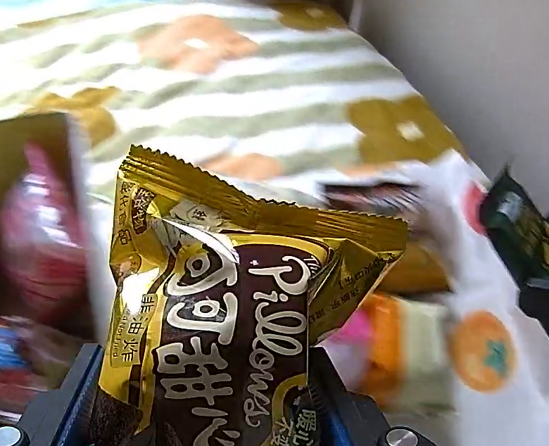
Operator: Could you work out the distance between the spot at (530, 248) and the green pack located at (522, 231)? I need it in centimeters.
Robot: 0.8 cm
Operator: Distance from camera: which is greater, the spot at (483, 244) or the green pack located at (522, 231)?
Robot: the spot at (483, 244)
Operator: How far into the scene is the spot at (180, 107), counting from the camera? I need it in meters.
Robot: 0.830 m
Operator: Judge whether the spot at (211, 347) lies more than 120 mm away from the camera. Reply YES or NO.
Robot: NO
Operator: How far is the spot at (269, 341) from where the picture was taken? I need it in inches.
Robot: 3.5 in
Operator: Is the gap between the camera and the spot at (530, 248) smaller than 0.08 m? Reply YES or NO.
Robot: NO
